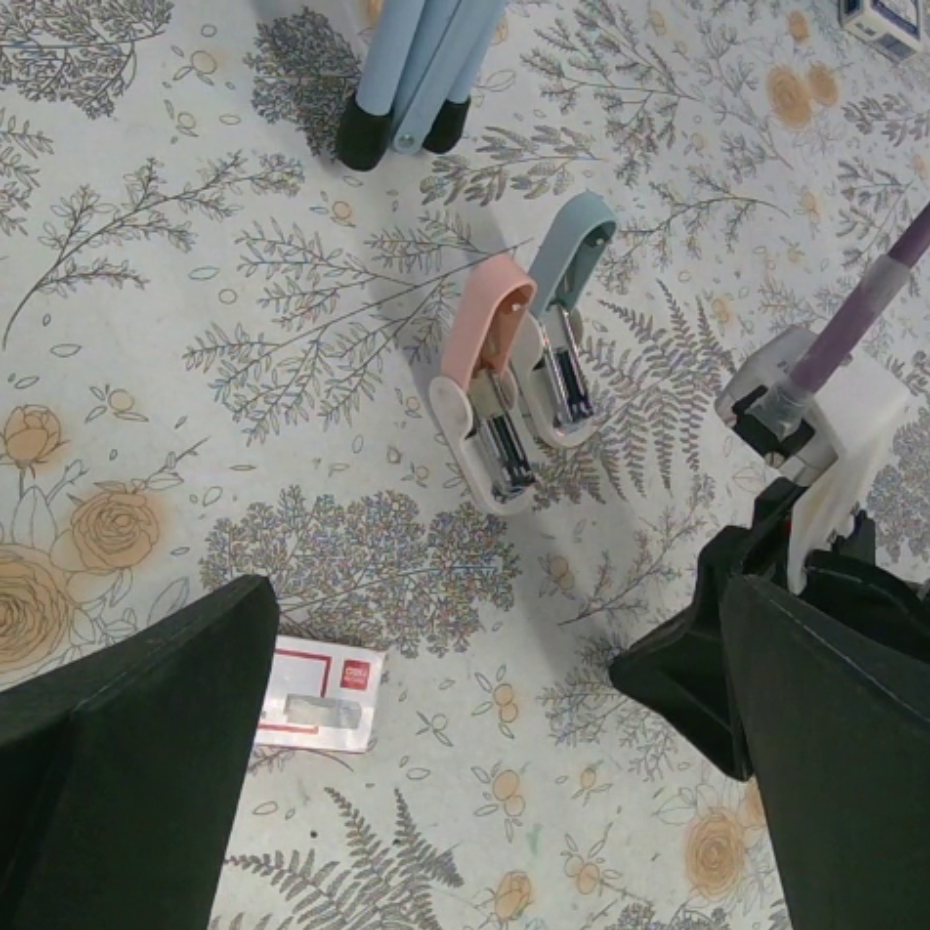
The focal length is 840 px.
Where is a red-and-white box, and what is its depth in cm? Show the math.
Position in the image: (325, 675)
Endpoints: (311, 747), (330, 643)
Size in the image = √((330 − 311)² + (747 − 643)²) = 106 px
True size ≈ 3.6 cm
Distance = focal length × true size ÷ size in the image = 840 × 3.6 ÷ 106 = 28.5 cm
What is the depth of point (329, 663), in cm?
29.7
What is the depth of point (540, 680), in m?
0.36
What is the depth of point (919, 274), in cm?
56.8
